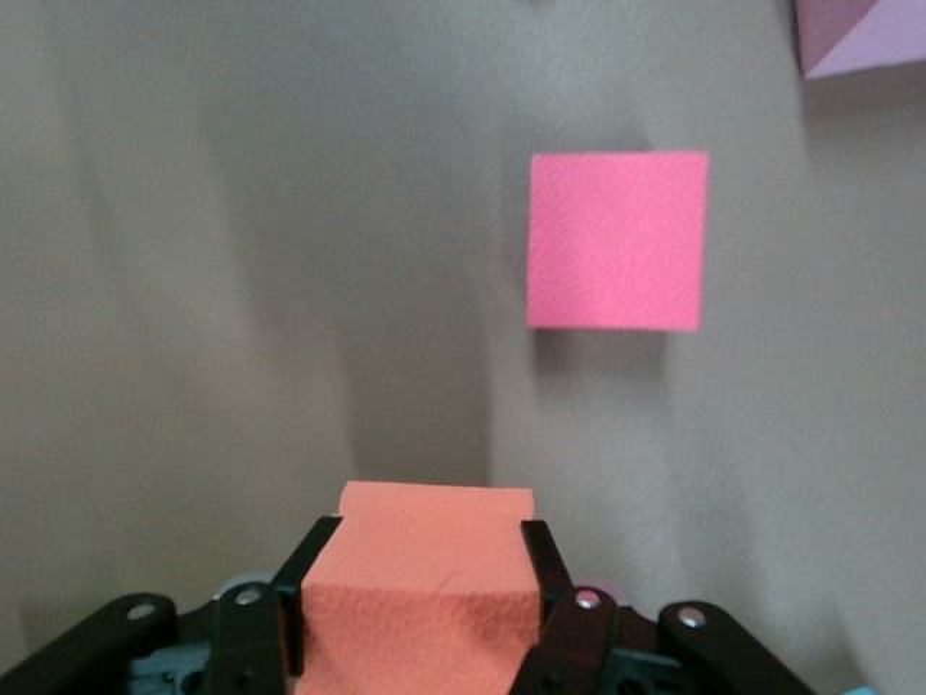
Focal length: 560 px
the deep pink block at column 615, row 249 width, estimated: 5.8 cm
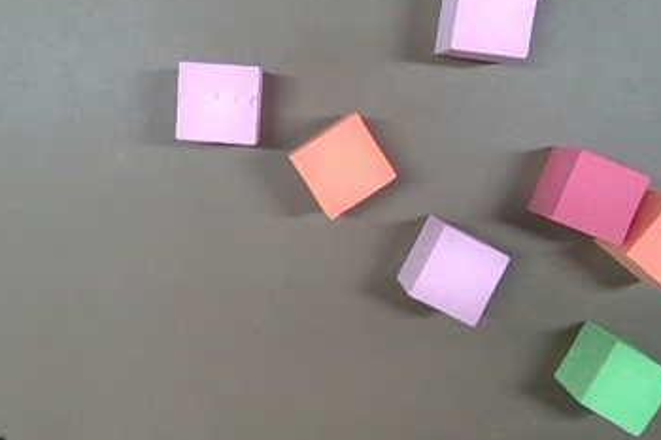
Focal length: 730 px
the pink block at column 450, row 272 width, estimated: 7.2 cm
